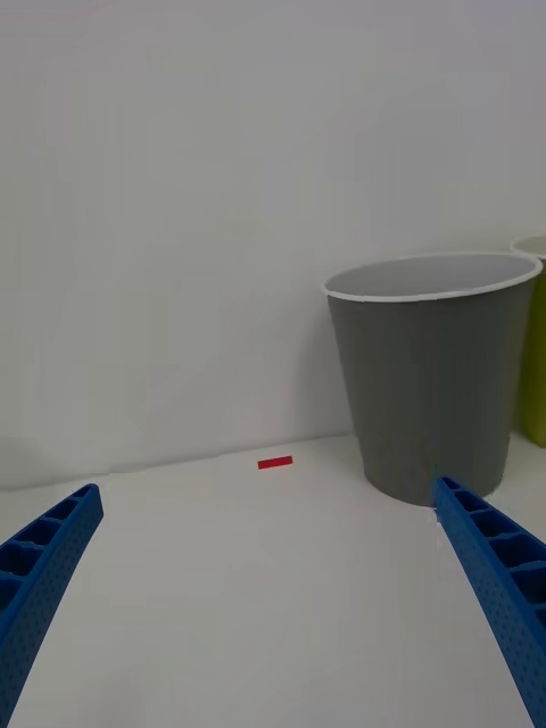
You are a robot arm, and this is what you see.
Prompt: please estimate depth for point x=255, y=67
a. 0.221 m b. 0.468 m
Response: b.

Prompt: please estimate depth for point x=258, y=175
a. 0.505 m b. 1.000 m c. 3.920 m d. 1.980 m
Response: a.

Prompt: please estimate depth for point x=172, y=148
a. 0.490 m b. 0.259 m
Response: a.

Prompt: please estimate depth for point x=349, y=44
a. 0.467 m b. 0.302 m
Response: a.

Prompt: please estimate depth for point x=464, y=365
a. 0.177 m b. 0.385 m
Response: b.

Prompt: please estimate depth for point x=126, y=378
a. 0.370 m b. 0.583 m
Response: b.

